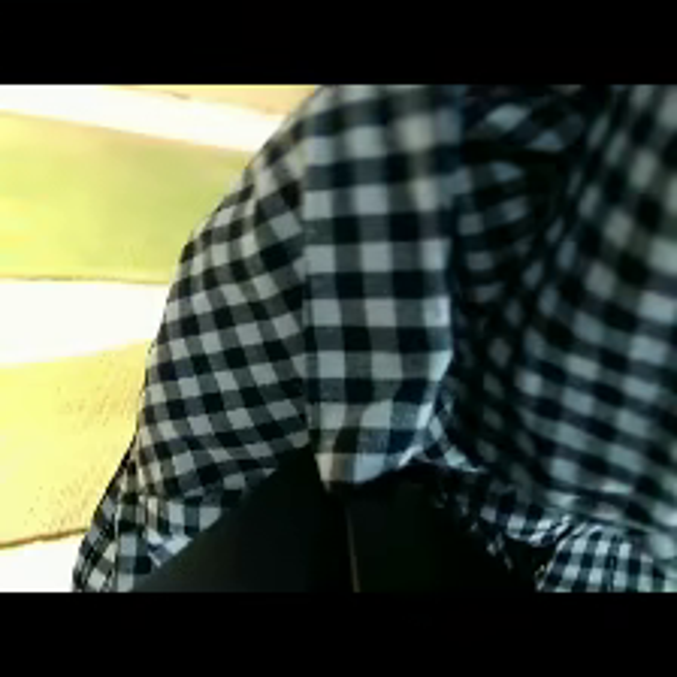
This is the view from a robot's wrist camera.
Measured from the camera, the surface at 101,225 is 18.7 cm away.
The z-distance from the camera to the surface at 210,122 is 20.2 cm.
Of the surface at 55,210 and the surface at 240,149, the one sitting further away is the surface at 240,149.
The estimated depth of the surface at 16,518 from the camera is 18.4 cm.
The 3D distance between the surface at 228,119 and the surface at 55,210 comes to 5.7 cm.
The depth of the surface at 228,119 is 20.6 cm.
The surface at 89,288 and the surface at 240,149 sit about 6.1 cm from each other.
